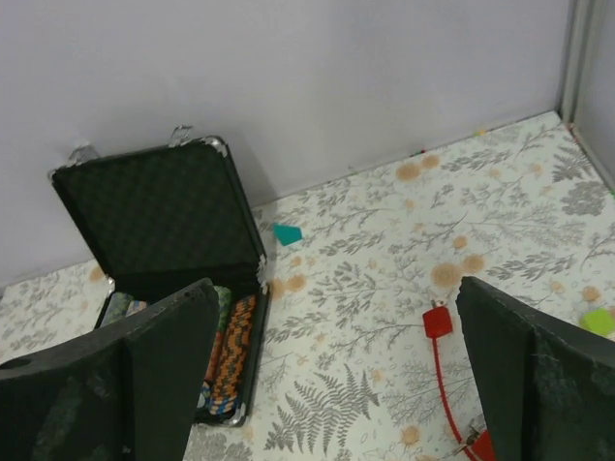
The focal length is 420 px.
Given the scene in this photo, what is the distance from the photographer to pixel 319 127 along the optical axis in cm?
65.5

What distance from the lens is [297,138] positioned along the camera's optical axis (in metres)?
0.669

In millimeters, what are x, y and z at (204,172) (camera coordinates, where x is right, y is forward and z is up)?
(-139, 584, 78)

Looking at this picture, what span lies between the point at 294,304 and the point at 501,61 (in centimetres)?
46.5

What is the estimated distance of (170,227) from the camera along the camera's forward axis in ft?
2.142

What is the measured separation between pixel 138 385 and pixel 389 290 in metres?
0.514

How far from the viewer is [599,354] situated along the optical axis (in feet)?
0.245

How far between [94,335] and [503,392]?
0.102 m

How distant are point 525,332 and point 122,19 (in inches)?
22.51

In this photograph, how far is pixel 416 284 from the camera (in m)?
0.571

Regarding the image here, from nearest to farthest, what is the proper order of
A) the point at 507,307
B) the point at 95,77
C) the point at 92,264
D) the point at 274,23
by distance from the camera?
the point at 507,307 → the point at 274,23 → the point at 95,77 → the point at 92,264

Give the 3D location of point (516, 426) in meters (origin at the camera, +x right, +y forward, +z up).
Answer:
(0.051, 0.097, -0.048)

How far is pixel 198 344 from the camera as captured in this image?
0.429 feet

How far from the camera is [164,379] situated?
0.351 ft

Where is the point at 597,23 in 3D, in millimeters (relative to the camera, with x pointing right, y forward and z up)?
(373, 509, 267)

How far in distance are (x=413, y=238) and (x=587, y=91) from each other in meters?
0.336

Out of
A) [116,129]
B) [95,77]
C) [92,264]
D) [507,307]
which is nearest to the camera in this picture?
[507,307]

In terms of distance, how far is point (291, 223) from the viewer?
0.720 meters

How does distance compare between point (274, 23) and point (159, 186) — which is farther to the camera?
point (159, 186)

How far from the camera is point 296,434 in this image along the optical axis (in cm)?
52.1

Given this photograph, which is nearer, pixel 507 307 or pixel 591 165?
pixel 507 307

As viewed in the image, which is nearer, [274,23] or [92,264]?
[274,23]

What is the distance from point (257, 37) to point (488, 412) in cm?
53.0
